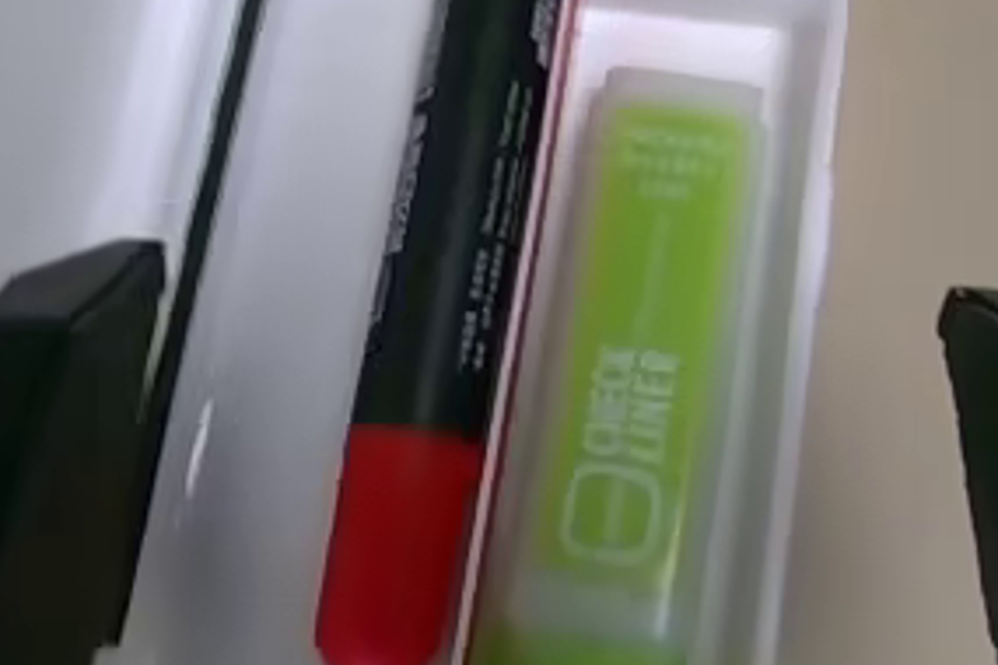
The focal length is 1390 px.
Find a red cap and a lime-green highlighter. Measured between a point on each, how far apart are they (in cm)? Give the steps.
Red cap: pixel (400, 558), depth ~ 17.8 cm
Lime-green highlighter: pixel (639, 432), depth ~ 17.9 cm
Gap across the image ~ 3.5 cm
Depth gap = 17.9 - 17.8 = 0.1 cm
Total distance = sqrt(gap across the image**2 + depth gap**2) = sqrt(3.5**2 + 0.1**2) = 3.5 cm
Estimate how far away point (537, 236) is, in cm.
19.3
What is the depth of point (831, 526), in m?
0.185
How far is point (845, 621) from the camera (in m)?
0.181
